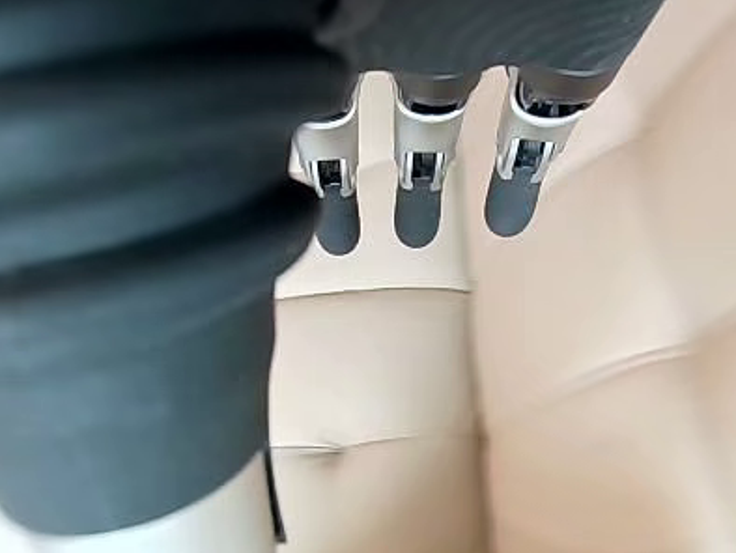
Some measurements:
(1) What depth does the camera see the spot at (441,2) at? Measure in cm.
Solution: 7.0 cm
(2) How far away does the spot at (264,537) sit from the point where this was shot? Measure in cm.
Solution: 7.8 cm
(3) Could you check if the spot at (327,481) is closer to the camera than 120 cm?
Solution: yes
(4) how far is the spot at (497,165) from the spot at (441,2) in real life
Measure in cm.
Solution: 9.0 cm
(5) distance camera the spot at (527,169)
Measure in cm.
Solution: 14.9 cm
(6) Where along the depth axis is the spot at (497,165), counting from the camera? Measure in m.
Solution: 0.155 m
